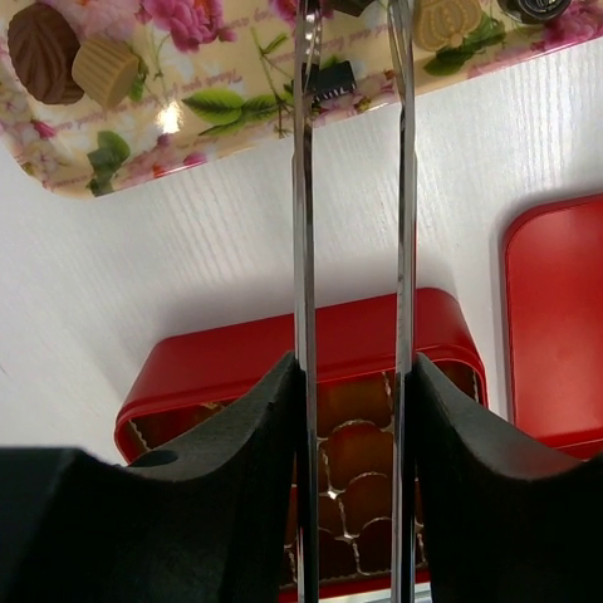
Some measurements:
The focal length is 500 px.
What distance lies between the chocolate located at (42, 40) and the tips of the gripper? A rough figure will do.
about 0.17 m

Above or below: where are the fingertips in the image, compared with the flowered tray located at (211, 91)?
below

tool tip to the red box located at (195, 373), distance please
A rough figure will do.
about 0.13 m

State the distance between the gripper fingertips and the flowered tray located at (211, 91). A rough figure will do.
about 0.14 m

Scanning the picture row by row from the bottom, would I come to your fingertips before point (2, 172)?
yes

